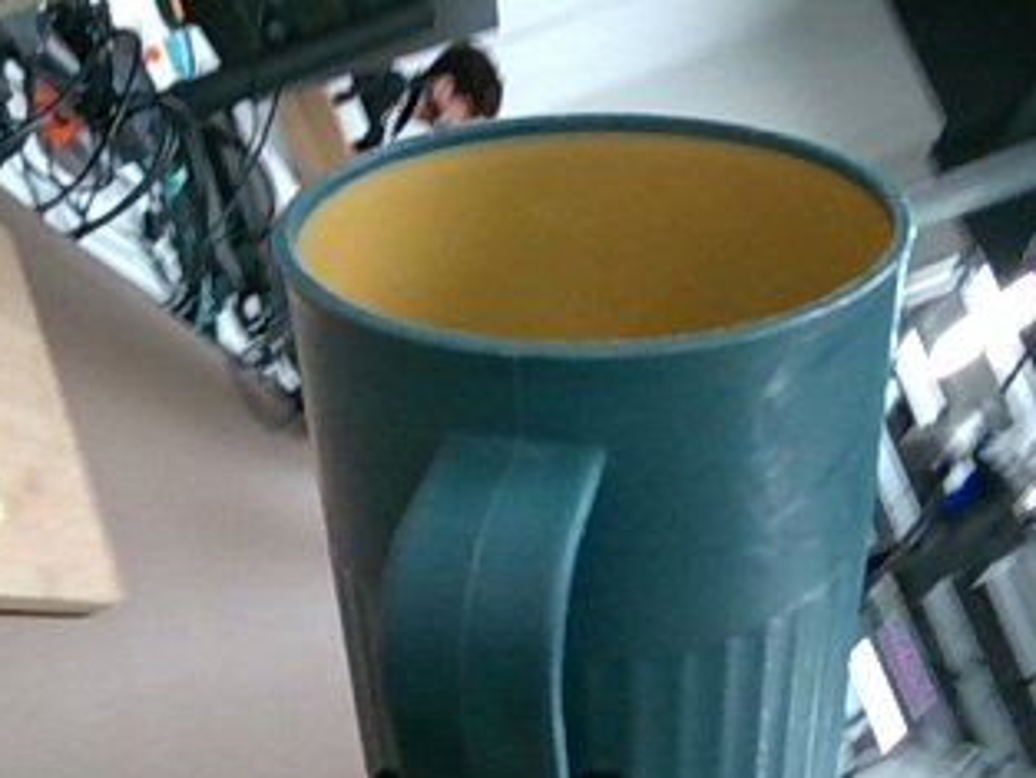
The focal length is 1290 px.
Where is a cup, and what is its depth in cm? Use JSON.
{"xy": [584, 511], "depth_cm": 12.4}
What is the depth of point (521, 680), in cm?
11.7
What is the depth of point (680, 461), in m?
0.130
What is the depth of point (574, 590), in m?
0.136
